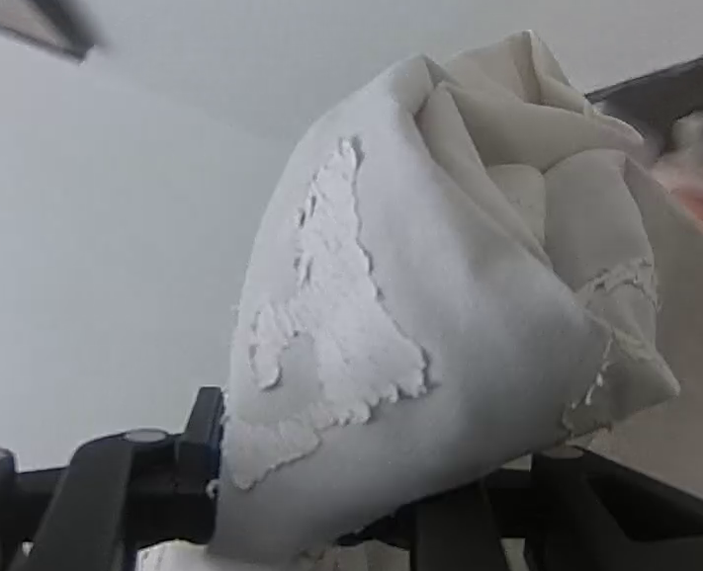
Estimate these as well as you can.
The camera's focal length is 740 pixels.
Input: how far away is the surface at <19, 214> from the surface at <154, 407>
(Unit: feet)
Output: 1.5 feet
Input: Report the depth value at the surface at <162, 362>. (Unit: feet)
Output: 4.4 feet
Input: What distance separates the surface at <210, 264> from the camera? (Unit: feet)
Output: 4.3 feet
Input: What is the depth value of the surface at <154, 407>? (Unit: feet)
Output: 4.4 feet
Input: Next, the distance between the surface at <67, 221> and the surface at <446, 567>. (Unit: feet)
Output: 4.3 feet
Input: What's the camera depth reading for the surface at <19, 214>? (Unit: feet)
Output: 4.1 feet
